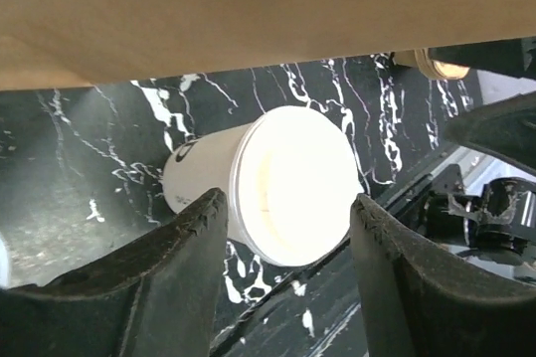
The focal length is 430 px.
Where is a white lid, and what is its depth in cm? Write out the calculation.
Location: (296, 187)
Edges: (273, 263), (315, 111)
Apparent size = √((315 − 273)² + (263 − 111)²) = 158 px
Real size ≈ 8.6 cm
Depth = focal length × real size ÷ apparent size = 430 × 8.6 ÷ 158 = 23.4 cm
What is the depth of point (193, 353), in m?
0.10
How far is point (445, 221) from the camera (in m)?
0.50
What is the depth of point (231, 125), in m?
0.34
